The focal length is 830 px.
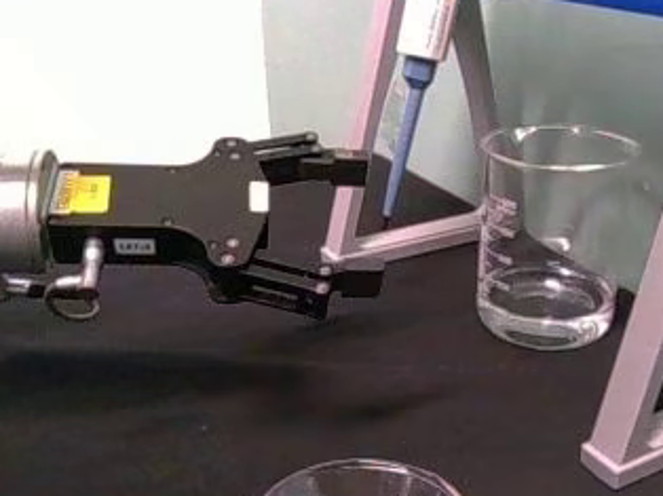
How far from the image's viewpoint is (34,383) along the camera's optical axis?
0.48 m

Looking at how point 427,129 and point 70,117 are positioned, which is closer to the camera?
point 427,129

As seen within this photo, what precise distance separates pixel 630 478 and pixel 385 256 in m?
0.28

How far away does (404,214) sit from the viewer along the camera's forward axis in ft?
2.30

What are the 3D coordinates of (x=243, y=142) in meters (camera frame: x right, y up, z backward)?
(-0.042, 0.050, -0.406)

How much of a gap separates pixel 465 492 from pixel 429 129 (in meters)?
0.44

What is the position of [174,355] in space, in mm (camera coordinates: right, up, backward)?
(-94, -65, -502)

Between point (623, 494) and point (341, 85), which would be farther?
point (341, 85)

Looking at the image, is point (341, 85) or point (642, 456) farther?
point (341, 85)

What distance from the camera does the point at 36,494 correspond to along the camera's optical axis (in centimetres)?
38.9

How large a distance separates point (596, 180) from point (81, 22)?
68.6 cm

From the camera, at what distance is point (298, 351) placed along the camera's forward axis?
0.50 m

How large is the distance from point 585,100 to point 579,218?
155 mm

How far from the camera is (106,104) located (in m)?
1.00

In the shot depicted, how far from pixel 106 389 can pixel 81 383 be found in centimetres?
1.8

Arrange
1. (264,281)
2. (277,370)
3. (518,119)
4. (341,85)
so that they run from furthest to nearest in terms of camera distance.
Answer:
1. (341,85)
2. (518,119)
3. (277,370)
4. (264,281)

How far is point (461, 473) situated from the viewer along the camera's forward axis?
39.2 cm

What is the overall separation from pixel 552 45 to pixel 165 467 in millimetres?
406

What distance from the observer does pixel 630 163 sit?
45.7cm

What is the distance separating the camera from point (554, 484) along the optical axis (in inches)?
15.10

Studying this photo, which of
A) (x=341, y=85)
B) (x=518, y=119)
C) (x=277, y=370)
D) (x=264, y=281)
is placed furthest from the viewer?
(x=341, y=85)

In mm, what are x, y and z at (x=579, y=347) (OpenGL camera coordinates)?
(152, -61, -499)

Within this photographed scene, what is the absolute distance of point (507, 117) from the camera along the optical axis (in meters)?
0.67
